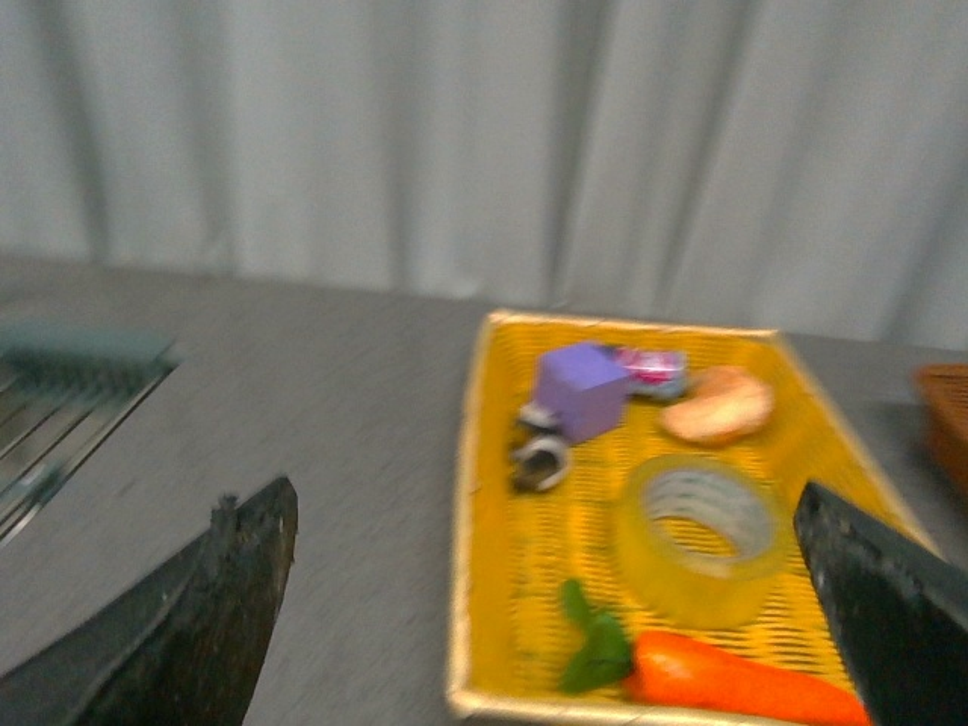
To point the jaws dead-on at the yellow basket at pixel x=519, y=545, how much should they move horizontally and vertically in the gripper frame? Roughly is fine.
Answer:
right by 2 centimetres / down by 26 centimetres
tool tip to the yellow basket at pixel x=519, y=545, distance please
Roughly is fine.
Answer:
35 centimetres
